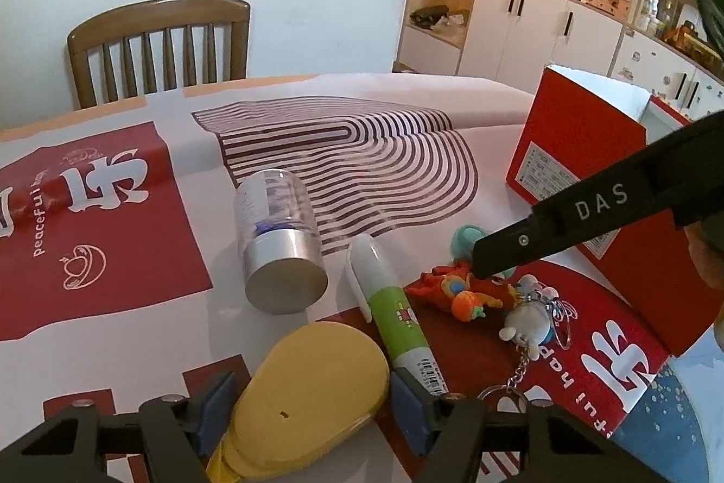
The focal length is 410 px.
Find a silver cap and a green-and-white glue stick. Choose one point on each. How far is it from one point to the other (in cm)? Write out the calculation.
Silver cap: at (279, 245), depth: about 17.8 cm
Green-and-white glue stick: at (388, 299), depth: about 18.9 cm
Offset across the image: about 5.6 cm
Depth offset = 18.9 - 17.8 = 1.1 cm
Total distance = sqrt(offset across the image^2 + depth offset^2) = sqrt(5.6^2 + 1.1^2) = 5.7 cm
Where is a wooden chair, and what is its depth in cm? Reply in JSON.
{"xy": [154, 18], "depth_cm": 76.9}
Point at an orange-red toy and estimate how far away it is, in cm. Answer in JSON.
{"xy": [458, 294], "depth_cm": 19.0}
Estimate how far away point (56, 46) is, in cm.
71.3
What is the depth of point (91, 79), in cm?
76.4
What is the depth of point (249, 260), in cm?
18.0
